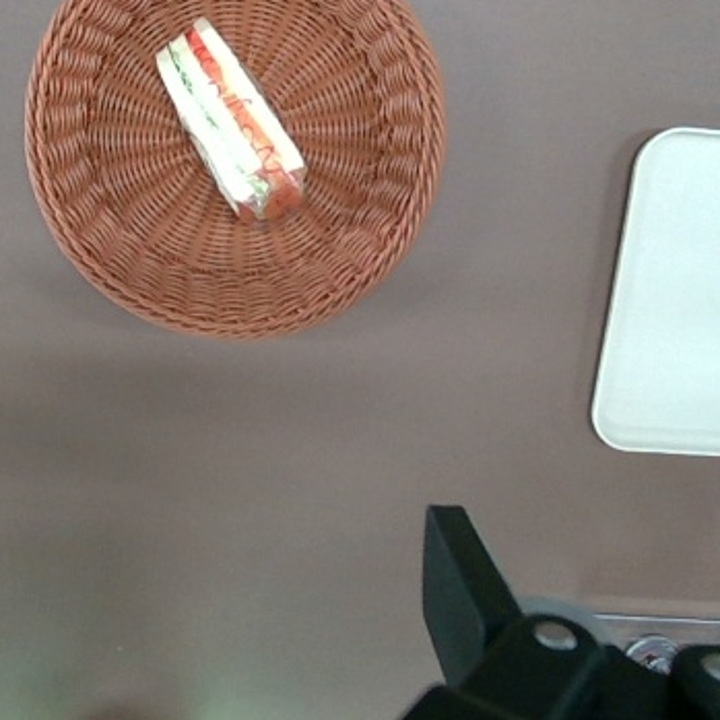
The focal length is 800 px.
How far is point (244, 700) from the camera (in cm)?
71.1
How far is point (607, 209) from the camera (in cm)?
62.8
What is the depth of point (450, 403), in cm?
65.8
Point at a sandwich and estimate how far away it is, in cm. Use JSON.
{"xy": [234, 124], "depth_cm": 51.6}
